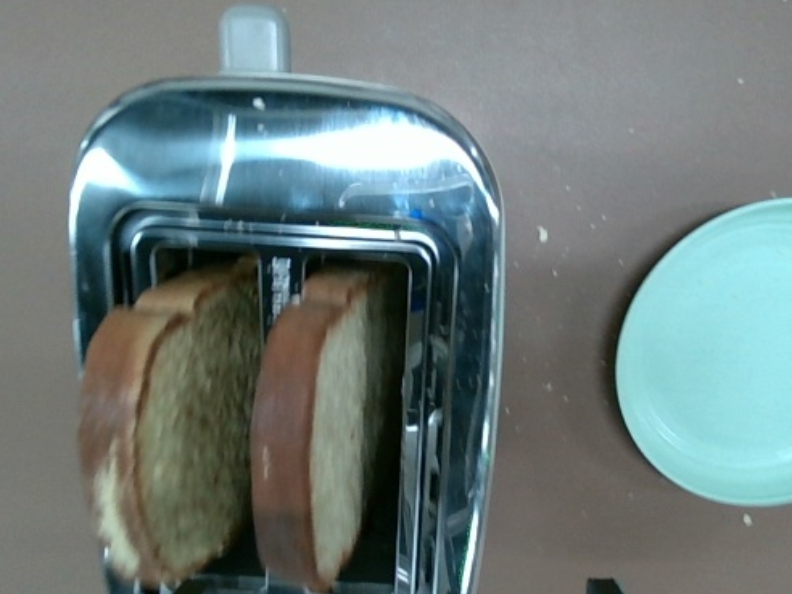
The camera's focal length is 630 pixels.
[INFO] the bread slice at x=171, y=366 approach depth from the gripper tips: 4cm
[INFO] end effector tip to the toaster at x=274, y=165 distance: 14cm
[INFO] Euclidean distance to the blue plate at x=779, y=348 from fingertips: 33cm
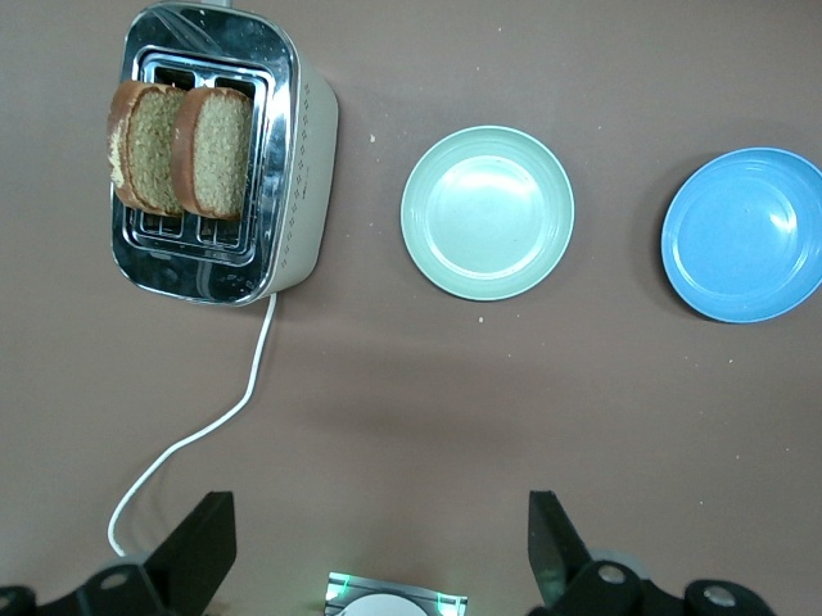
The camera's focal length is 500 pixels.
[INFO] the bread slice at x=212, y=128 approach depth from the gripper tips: 25cm
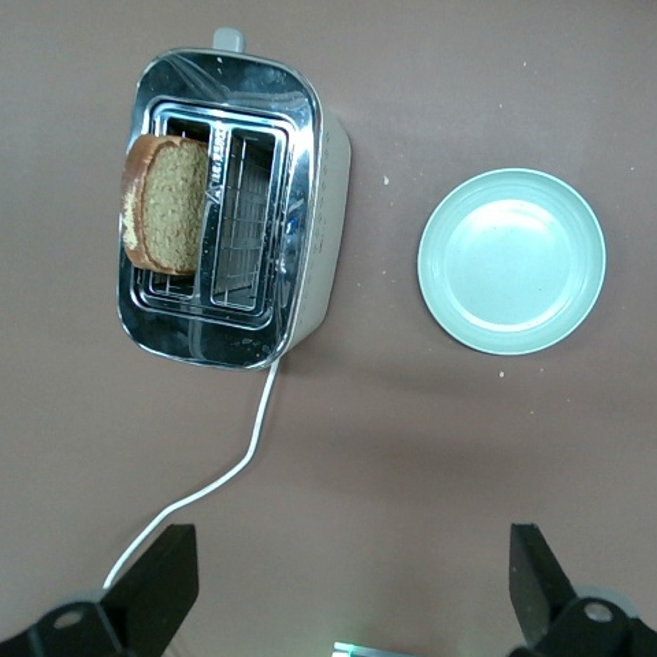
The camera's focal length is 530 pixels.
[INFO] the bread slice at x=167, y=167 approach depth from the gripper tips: 24cm
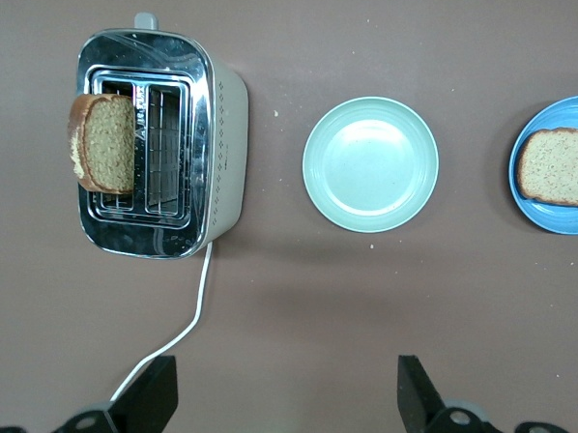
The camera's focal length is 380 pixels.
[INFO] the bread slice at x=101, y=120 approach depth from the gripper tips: 23cm
